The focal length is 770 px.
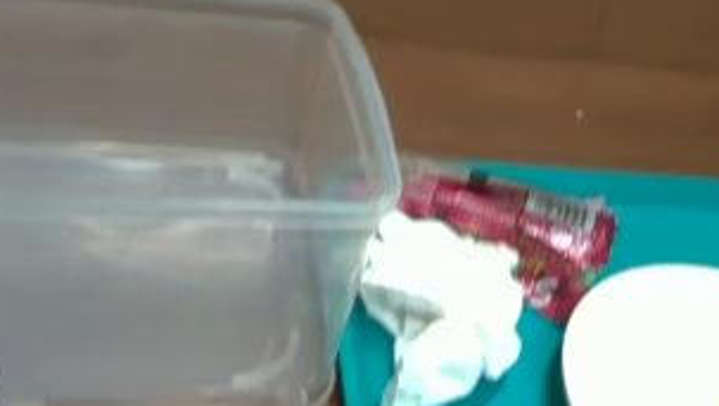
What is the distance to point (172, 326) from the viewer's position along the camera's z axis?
275 mm

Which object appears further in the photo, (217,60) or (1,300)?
(217,60)

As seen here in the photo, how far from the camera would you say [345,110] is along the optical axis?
0.33 m

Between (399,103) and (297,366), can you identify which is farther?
(399,103)

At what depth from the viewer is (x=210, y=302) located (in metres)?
0.27

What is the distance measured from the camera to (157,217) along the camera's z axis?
0.23 metres

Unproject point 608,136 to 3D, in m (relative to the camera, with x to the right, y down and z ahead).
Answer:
(0.178, -0.048, 0.548)

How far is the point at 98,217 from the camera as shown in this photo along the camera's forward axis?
229 mm

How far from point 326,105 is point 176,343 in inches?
5.62

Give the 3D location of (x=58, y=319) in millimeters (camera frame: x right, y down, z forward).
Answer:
(-101, 39, 265)

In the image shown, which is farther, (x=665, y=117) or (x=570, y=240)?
(x=665, y=117)

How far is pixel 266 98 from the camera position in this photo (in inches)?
16.10

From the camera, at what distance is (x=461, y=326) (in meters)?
0.32

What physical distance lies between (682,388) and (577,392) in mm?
62

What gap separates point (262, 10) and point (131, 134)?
101 mm

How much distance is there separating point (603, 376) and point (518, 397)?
0.132 feet

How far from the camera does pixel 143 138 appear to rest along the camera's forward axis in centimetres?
41.6
